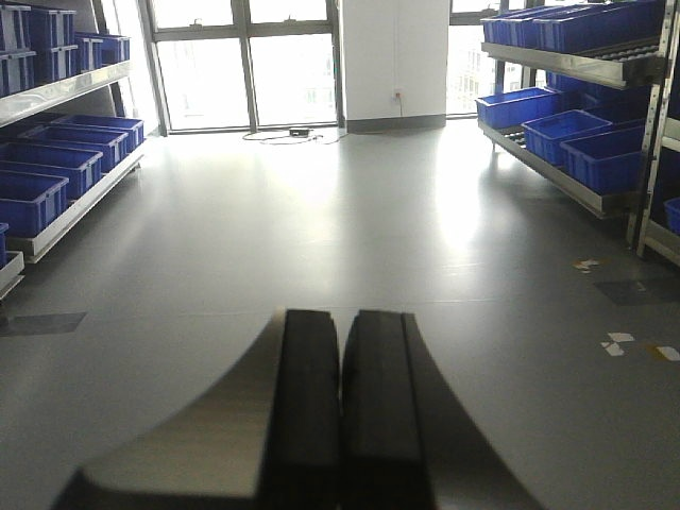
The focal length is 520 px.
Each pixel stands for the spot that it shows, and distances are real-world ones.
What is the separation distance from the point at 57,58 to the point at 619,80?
2507mm

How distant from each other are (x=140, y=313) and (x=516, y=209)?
73.37 inches

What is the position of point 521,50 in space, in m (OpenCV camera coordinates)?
(1.094, -1.047, 3.047)

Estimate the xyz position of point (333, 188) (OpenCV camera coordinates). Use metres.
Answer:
(0.011, -0.267, 3.246)

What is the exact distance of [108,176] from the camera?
297.7 cm

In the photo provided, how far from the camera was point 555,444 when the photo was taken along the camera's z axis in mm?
1239

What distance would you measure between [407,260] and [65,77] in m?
1.937

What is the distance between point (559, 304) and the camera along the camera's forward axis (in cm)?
179.9

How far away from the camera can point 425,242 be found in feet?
7.796

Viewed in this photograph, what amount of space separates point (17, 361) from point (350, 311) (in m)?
1.109

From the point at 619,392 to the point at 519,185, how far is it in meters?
1.832

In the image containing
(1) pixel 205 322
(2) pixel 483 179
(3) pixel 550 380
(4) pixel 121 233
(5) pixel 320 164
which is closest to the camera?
(3) pixel 550 380

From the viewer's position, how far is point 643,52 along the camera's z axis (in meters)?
2.244

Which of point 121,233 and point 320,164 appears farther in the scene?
point 320,164

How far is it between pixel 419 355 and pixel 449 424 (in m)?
0.022

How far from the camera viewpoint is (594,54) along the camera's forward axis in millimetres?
2365

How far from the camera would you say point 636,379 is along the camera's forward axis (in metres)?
1.426

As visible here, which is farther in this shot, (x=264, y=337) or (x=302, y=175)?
(x=302, y=175)

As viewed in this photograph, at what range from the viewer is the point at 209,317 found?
1886 millimetres

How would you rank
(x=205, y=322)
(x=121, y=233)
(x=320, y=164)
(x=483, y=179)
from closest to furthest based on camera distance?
(x=205, y=322)
(x=121, y=233)
(x=483, y=179)
(x=320, y=164)

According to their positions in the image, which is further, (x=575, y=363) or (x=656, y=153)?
(x=656, y=153)

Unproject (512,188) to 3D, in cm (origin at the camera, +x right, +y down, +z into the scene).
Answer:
(103.8, -24.6, 301.4)

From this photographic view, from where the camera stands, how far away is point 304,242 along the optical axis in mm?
2465
